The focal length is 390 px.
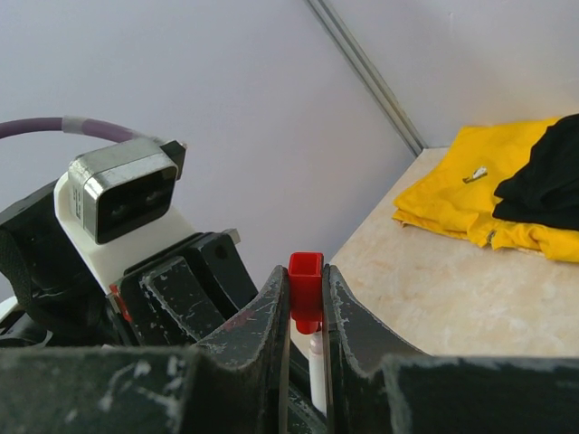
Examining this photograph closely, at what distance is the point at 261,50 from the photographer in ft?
2.62

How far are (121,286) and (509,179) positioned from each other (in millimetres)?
568

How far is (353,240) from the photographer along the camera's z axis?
839 millimetres

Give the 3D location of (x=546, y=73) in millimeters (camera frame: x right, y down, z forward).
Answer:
(403, -225, 578)

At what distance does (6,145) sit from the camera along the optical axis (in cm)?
66.3

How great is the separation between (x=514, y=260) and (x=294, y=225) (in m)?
0.46

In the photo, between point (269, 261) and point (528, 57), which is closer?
point (528, 57)

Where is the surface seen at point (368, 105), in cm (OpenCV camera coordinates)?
(18.5, -26.0, 90.1)

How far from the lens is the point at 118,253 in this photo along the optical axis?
20.5cm

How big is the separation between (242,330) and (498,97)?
0.75 m

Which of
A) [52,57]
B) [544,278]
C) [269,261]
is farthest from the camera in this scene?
[269,261]

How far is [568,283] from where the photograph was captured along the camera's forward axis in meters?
0.43

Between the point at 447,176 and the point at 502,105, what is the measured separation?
0.524 ft

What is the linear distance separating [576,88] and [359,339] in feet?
2.22

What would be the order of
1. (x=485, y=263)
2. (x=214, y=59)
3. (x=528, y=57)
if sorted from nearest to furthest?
(x=485, y=263) → (x=528, y=57) → (x=214, y=59)

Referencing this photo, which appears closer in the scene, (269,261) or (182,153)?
(182,153)

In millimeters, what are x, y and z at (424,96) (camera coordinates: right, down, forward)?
(289, -258, 815)

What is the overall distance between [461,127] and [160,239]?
0.75m

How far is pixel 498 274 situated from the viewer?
50.7 cm

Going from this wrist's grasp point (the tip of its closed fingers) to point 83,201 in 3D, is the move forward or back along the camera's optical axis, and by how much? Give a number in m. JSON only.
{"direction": "forward", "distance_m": 0.033}

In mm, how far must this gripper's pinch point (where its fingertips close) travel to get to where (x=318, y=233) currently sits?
735

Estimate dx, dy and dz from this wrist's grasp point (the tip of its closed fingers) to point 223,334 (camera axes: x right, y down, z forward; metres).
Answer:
(-0.022, 0.004, -0.064)

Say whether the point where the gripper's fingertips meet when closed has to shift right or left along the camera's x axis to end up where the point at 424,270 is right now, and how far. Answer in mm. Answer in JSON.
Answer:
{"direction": "right", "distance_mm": 210}

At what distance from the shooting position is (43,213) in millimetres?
232

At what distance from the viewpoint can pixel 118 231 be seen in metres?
0.20

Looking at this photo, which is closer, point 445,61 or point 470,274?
point 470,274

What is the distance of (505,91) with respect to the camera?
658 mm
